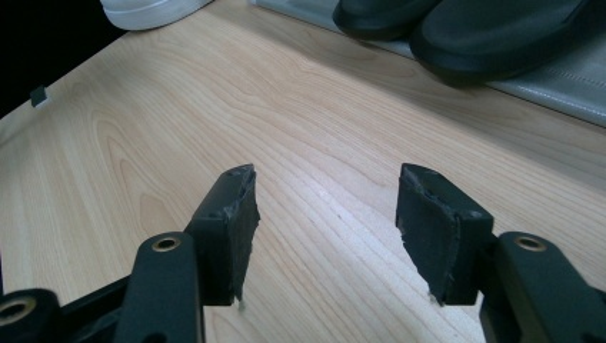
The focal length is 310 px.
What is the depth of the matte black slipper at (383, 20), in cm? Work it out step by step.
Physical size ≈ 6.9 cm
Opposite edges: (335, 20), (419, 20)
Apparent size = 419 - 335 = 84 px
Distance from the camera = focal length · physical size / apparent size = 310 · 6.9 / 84 = 25.5 cm
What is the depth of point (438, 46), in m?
0.204
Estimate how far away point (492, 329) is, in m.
0.066
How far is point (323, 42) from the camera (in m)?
0.305
